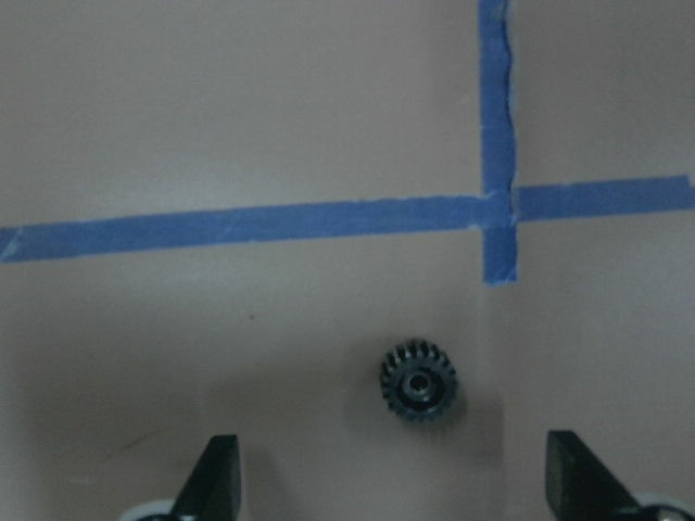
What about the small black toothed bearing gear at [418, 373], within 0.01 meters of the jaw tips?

No

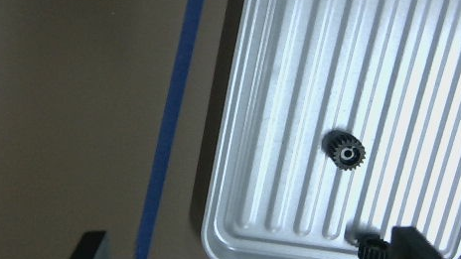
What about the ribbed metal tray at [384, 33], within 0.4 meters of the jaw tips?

Yes

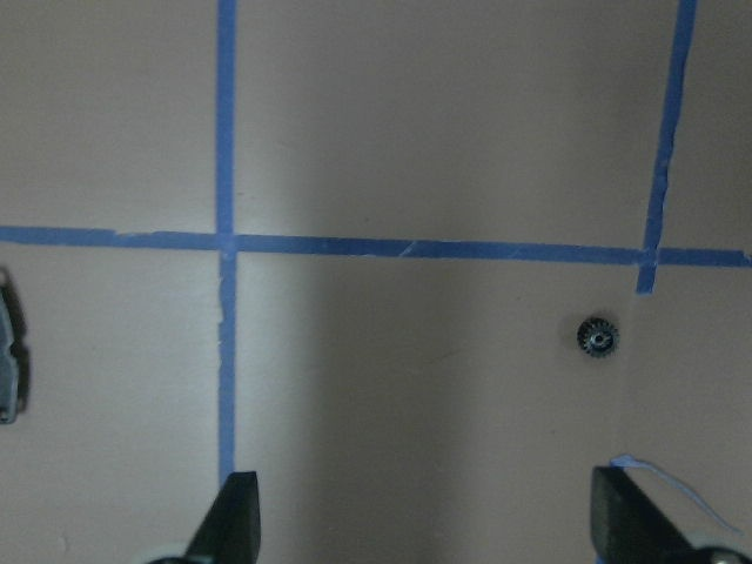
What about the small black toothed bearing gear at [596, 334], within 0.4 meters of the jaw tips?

Yes

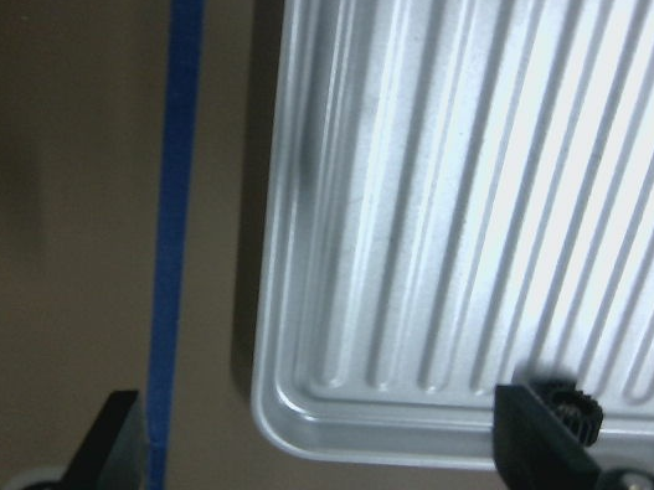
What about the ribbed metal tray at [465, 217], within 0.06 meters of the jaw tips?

No

